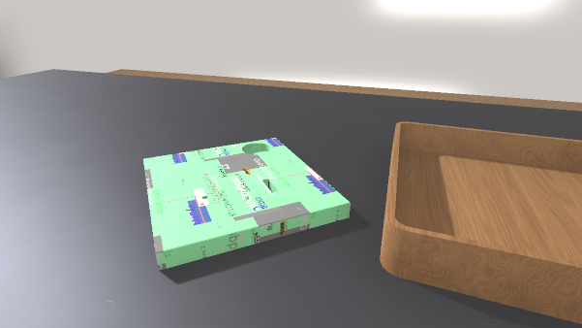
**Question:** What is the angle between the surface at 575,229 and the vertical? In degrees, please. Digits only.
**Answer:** 90

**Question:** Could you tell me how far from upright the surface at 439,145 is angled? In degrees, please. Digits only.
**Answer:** 0

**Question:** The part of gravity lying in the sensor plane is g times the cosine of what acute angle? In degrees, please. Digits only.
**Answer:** 26

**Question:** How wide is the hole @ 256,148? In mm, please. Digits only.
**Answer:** 31

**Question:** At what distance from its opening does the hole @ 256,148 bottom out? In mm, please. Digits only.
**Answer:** 8

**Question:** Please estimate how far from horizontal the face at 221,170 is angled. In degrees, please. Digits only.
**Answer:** 0

